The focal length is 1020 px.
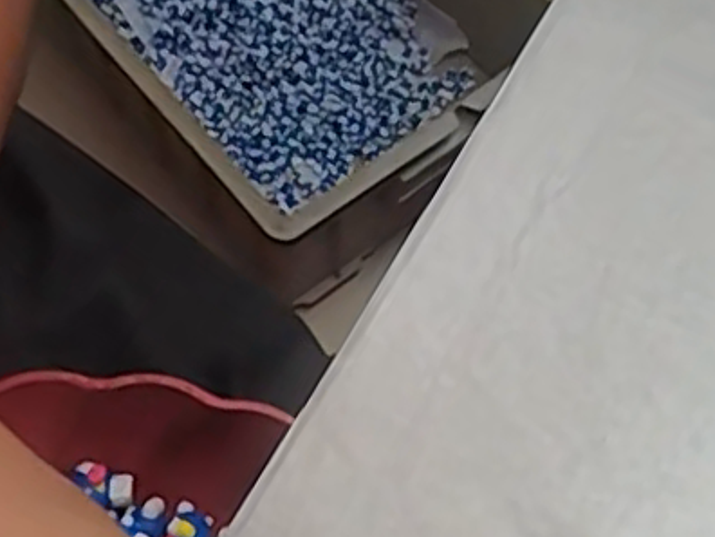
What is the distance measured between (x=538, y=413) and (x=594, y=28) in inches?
3.94

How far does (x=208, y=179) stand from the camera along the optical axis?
2.938ft

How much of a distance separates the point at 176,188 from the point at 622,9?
0.686 m

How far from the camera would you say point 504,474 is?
0.708 ft

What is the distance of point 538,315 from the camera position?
233 mm

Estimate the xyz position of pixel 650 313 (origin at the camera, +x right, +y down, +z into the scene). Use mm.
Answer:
(67, 11, 232)

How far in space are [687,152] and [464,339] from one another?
2.90 inches

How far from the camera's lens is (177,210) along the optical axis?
0.913m

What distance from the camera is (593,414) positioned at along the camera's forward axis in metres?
0.223

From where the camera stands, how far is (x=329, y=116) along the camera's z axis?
109.1 centimetres

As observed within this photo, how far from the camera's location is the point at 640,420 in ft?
0.730

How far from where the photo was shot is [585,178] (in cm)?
24.6

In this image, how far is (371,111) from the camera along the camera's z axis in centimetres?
109.9

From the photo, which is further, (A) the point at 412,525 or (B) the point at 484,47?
(B) the point at 484,47

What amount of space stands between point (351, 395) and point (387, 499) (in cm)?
2.5

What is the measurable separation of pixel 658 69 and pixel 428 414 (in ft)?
0.347

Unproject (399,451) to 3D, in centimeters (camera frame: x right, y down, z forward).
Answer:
(0.9, 4.0, 21.8)

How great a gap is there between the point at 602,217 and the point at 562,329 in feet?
0.099

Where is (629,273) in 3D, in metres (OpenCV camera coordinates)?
(0.063, 0.002, 0.237)
